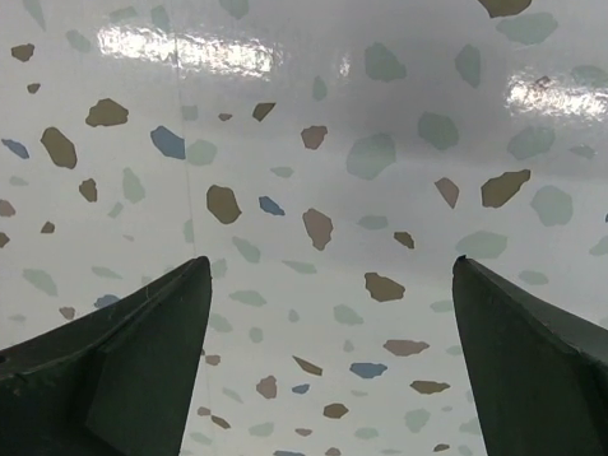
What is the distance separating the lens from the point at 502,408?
0.345ft

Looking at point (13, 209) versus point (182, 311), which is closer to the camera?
point (182, 311)

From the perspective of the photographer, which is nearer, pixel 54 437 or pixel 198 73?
pixel 54 437

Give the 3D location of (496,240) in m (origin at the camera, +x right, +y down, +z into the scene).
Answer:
(0.076, 0.005, 0.193)

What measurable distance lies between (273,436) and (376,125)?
214mm

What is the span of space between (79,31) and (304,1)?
8.2 centimetres

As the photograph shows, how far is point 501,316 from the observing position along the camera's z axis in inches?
4.12

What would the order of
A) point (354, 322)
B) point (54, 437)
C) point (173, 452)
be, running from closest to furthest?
point (54, 437)
point (173, 452)
point (354, 322)

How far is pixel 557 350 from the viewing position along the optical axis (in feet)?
0.259

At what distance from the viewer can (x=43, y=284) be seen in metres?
0.266

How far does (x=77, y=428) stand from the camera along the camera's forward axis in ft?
0.250

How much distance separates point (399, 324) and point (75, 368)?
0.575 feet

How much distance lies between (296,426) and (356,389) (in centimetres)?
5.4

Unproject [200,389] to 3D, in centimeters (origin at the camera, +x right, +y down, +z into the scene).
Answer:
(-5.9, 9.2, 29.3)

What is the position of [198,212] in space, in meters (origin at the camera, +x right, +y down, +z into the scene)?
(-0.045, -0.007, 0.216)

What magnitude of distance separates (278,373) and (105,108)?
15.8 centimetres

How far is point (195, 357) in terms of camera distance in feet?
0.447

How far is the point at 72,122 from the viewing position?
0.664 feet

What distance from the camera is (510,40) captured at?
5.88 inches

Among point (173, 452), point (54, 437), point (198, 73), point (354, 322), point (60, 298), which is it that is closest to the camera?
point (54, 437)

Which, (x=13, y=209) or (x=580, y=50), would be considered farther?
(x=13, y=209)

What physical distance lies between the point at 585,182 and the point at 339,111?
0.299ft

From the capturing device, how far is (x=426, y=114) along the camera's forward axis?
16.9 centimetres
